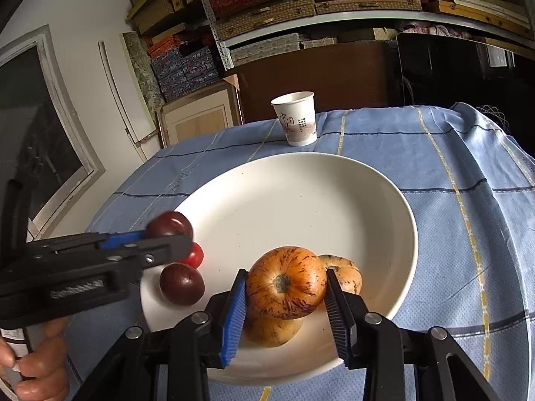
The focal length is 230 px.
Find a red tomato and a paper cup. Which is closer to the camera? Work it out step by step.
Red tomato: pixel (196, 260), depth ≈ 20.7 cm
Paper cup: pixel (294, 108), depth ≈ 32.7 cm
Depths: 20.7 < 32.7
Answer: red tomato
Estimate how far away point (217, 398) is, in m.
0.123
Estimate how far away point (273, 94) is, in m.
1.094
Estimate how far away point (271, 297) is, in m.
0.103
